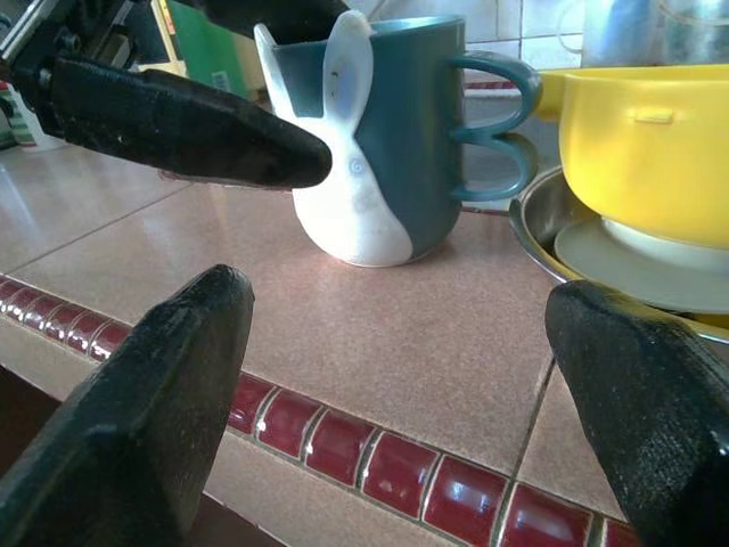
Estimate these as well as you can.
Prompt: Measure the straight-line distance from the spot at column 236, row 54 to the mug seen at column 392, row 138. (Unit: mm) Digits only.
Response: 428

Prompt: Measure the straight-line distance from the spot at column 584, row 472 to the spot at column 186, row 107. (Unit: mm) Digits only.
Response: 136

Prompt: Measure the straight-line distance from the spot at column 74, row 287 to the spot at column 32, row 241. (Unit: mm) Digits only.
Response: 108

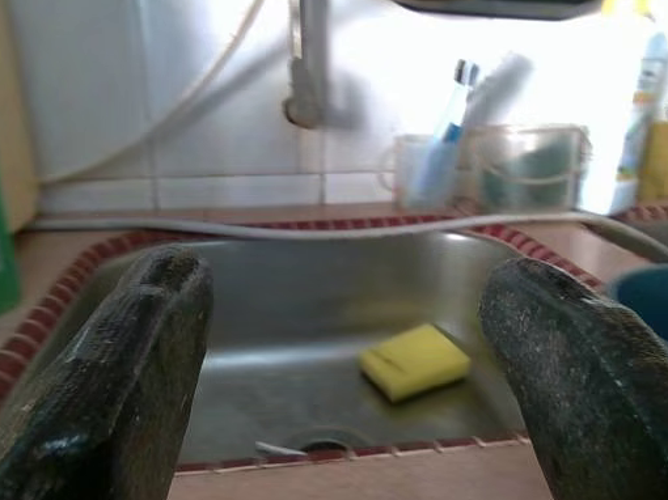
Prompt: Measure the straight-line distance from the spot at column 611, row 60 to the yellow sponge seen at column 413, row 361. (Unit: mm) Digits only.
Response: 363

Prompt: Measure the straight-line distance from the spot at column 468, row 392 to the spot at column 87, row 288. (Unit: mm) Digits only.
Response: 372

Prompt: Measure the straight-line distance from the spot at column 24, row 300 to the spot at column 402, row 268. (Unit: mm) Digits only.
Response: 353

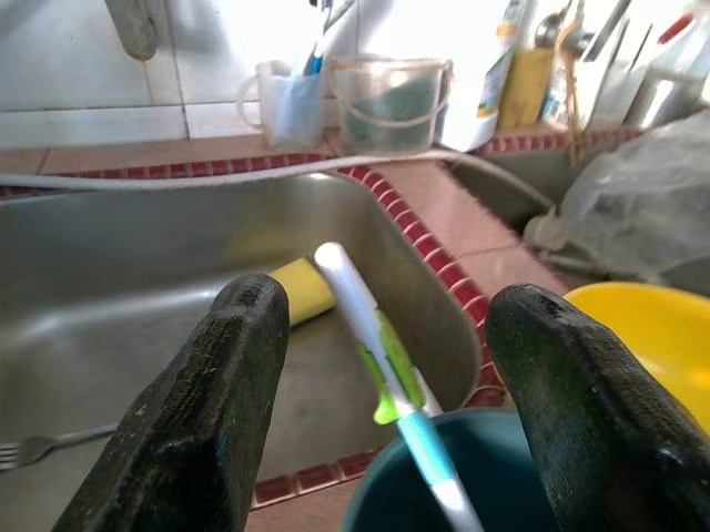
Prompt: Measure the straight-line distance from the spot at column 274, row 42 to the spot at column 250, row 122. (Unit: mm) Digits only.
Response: 87

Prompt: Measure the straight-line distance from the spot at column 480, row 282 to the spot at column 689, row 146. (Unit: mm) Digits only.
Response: 396

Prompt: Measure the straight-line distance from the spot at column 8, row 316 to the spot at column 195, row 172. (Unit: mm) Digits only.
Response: 221

